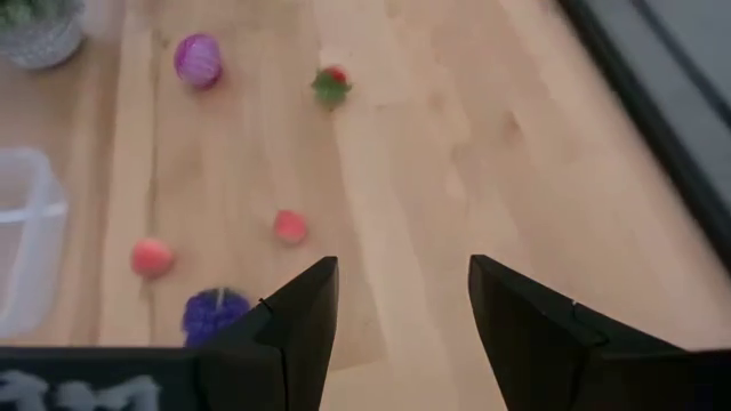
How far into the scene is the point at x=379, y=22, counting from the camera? ~45.4 cm
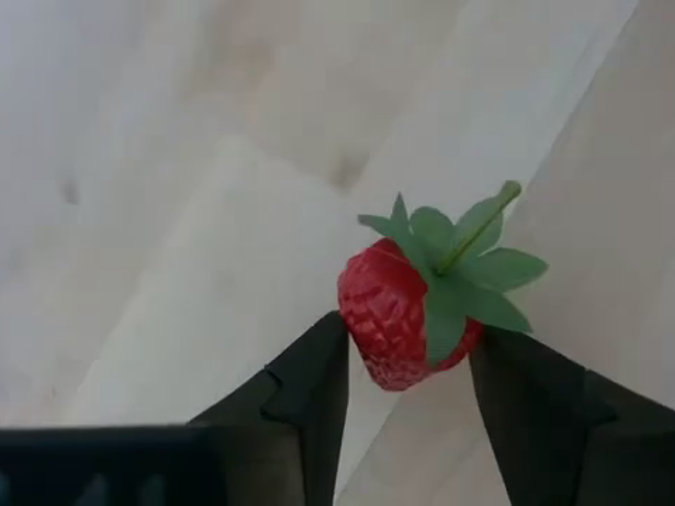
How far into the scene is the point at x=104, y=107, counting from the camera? ~16.7 cm
